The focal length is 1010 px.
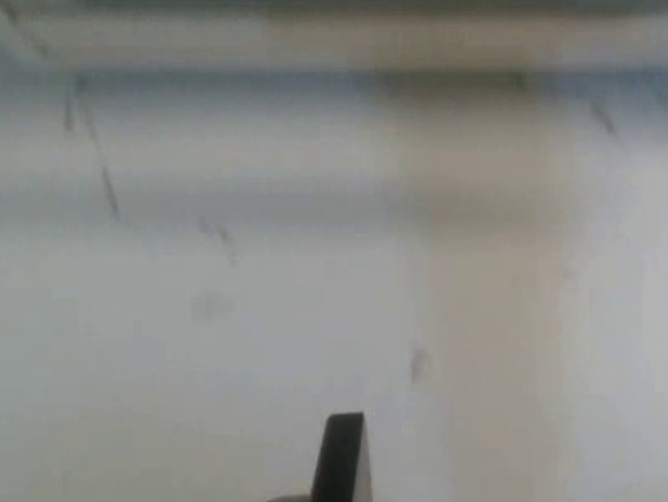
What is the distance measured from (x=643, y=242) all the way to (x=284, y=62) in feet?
0.683

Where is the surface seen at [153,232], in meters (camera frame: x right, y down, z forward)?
(-0.093, -0.010, 0.536)

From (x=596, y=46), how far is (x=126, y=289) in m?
0.272

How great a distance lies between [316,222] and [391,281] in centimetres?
5.1

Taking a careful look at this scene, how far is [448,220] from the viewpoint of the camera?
518mm

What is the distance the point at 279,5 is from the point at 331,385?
7.45 inches

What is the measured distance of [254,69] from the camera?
0.546 metres

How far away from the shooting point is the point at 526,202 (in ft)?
1.688

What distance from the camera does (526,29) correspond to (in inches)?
19.98

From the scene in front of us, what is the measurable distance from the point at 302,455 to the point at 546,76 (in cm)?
23.4

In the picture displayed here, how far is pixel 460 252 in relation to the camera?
20.16 inches

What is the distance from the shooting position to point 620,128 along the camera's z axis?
1.702ft

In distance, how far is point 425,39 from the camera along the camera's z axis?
522mm

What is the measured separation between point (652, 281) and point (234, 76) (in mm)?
247

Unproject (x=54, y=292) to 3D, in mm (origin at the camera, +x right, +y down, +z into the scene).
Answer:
(-143, 22, 534)

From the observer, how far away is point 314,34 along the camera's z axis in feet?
1.710

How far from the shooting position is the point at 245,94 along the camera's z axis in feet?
1.812

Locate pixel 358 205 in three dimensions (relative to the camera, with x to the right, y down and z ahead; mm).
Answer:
(13, -24, 527)
